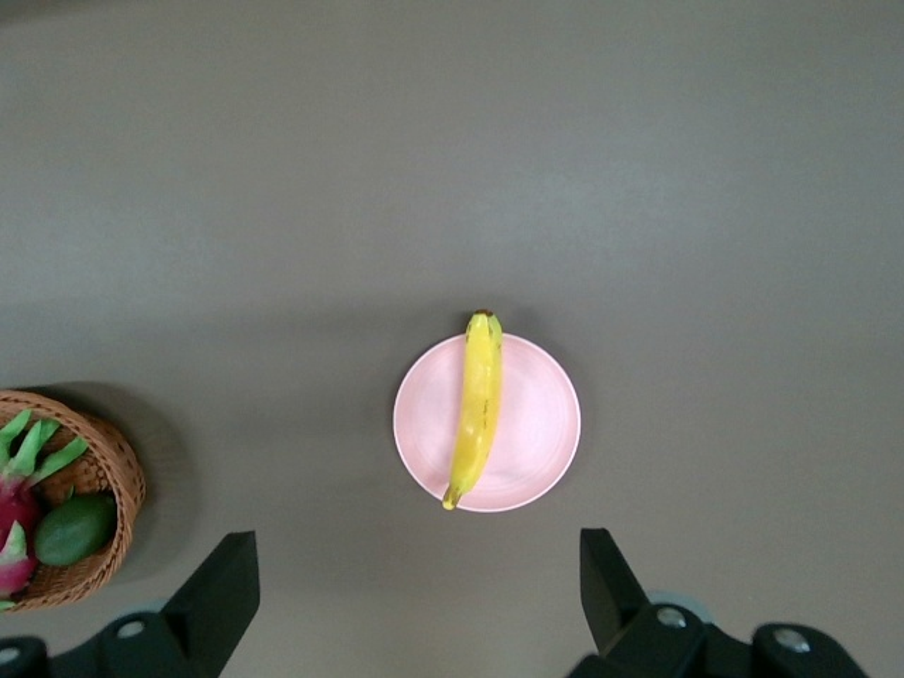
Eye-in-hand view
Which way must you shift to be aligned with the yellow banana: left or right?

right

Is the pink plate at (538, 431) positioned to the left or right of the gripper in this frame?

right

Along the gripper's pointing direction, would the yellow banana lie beyond a 20 cm advance? Yes or no?

Yes

